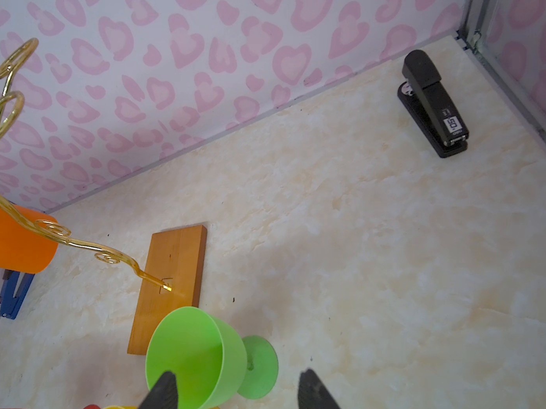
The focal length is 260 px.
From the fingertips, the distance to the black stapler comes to 45.0 centimeters.
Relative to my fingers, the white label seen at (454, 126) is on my right.
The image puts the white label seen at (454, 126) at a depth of 34.2 centimeters.
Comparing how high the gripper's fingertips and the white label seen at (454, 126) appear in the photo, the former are lower.
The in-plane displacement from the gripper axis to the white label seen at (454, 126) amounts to 29.1 centimeters right and 5.4 centimeters up.
